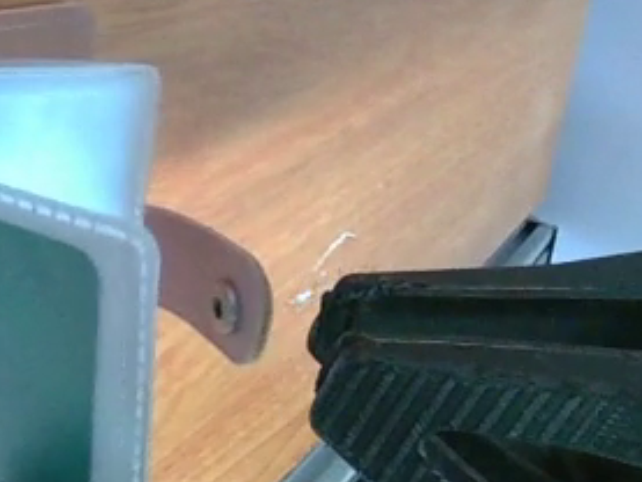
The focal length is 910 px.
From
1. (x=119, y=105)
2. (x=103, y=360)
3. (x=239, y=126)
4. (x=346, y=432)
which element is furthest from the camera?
(x=239, y=126)

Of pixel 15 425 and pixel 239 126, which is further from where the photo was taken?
pixel 239 126

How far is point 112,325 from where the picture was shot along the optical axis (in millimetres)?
77

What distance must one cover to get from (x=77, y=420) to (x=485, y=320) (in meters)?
0.077

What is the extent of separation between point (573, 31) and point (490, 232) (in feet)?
0.496

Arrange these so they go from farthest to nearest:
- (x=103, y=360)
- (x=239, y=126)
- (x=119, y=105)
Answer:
(x=239, y=126)
(x=119, y=105)
(x=103, y=360)

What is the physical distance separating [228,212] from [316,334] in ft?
0.312

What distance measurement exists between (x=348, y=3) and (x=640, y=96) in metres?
0.427

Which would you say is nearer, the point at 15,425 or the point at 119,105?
the point at 15,425

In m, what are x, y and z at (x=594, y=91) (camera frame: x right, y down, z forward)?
(0.180, -0.101, 0.647)

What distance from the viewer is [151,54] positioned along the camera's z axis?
0.594 ft

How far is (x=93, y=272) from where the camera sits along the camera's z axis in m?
0.076

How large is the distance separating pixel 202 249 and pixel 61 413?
0.286ft

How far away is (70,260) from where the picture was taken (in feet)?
0.251

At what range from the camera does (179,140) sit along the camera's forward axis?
0.201m

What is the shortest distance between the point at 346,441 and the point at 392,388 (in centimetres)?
1.1

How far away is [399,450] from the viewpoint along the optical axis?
129 mm

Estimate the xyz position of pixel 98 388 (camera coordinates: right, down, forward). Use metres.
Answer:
(-0.020, 0.013, 0.080)

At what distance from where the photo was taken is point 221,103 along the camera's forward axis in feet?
0.698

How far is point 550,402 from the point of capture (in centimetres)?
12.2

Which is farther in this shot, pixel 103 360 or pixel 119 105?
pixel 119 105

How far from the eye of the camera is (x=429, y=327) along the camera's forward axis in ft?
0.466

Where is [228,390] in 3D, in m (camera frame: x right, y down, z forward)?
(-0.027, 0.043, 0.264)
